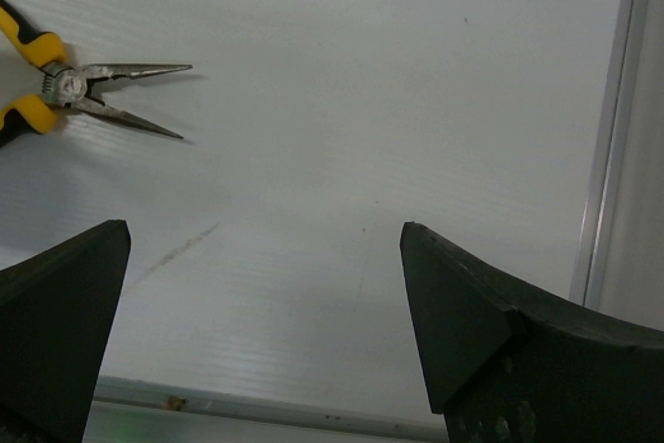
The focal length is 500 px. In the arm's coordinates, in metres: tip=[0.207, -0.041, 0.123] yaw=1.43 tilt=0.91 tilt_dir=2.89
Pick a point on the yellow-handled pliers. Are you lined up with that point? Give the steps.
Yellow-handled pliers: pixel (65, 85)
Spot straight below the gripper: (241, 214)
Error right in the picture ≈ -0.086 m
Error up in the picture ≈ 0.063 m
Picture right, in the arm's axes = (cos(yaw), sin(yaw)) = (cos(1.43), sin(1.43)) = (0.140, 0.990)
Picture up, in the arm's axes = (-sin(yaw), cos(yaw)) = (-0.990, 0.140)
Move = error right × picture right + error up × picture up = -0.086 × (0.140, 0.990) + 0.063 × (-0.990, 0.140) = (-0.074, -0.076) m
Target = tip + move = (0.207, -0.041) + (-0.074, -0.076) = (0.133, -0.117) m
Length of the move = √((-0.074)² + (-0.076)²) = 0.106 m
Lined up (within 0.02 m)? 0.106 ≥ 0.02, so no
